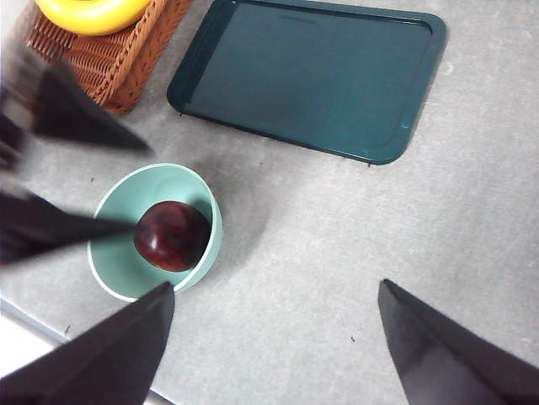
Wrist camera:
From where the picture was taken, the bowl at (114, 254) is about 12.8 inches away.
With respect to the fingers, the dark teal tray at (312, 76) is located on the right.
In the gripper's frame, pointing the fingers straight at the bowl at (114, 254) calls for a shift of 5.4 inches left and 3.4 inches down.
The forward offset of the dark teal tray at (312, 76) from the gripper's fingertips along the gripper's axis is 12.1 inches.
